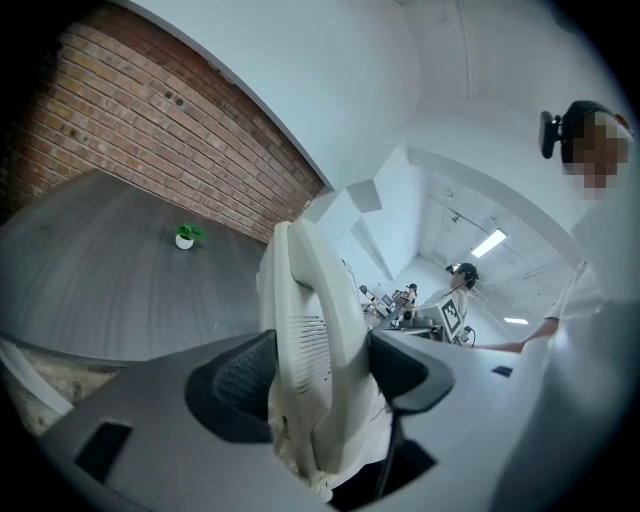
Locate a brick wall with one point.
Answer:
(150, 129)

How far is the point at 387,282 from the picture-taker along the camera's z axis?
478.2 centimetres

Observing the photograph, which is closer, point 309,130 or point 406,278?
point 309,130

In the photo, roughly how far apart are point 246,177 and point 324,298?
3.152 ft

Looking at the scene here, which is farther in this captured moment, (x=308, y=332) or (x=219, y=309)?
(x=219, y=309)

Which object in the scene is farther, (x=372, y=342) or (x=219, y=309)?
(x=219, y=309)

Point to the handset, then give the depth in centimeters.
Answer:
(346,340), 7.7 centimeters

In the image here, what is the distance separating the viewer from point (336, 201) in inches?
43.46

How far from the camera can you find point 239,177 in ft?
2.489

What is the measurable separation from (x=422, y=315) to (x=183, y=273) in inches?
23.42

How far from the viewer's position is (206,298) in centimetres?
35.2

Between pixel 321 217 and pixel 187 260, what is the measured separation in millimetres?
884

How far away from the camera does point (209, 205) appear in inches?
28.88

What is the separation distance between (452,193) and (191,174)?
330.0 cm

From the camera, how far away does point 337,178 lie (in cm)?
105.1

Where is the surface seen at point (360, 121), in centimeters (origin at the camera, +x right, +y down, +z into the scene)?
(28.4, -95.4, 83.9)

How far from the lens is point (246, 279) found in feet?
1.884

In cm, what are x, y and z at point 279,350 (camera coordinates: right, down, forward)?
(-2.6, 6.1, 8.6)

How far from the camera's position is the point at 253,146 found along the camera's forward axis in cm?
70.0
